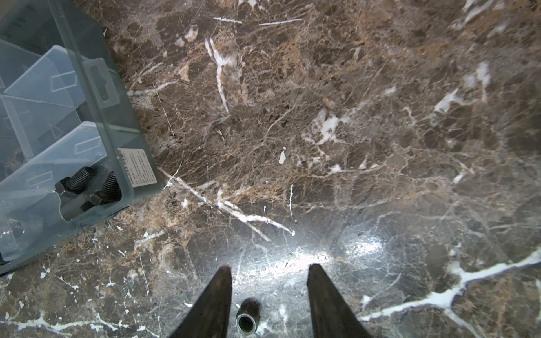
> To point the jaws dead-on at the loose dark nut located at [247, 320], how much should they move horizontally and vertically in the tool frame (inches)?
0.9 to the left, 4.7 down
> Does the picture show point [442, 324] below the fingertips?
yes
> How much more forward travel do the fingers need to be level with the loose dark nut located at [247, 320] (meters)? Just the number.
0.042
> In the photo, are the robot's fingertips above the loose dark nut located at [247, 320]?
yes
